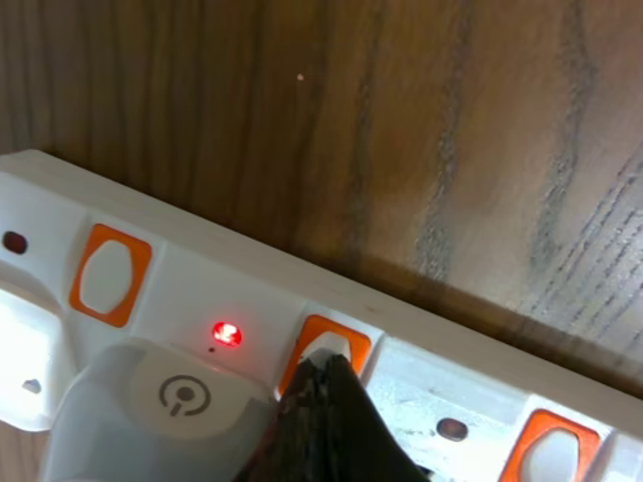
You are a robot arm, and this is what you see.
What's the range from the camera to the spot at (0, 94)?
107 millimeters.
What's the range from the camera to the spot at (189, 98)?
99 millimeters.
What's the range from the camera to the spot at (121, 137)?
106 millimeters.
What's the range from the camera to the spot at (273, 354)?
95 millimeters.
What's the range from the camera to the spot at (386, 265)?
107 millimeters.
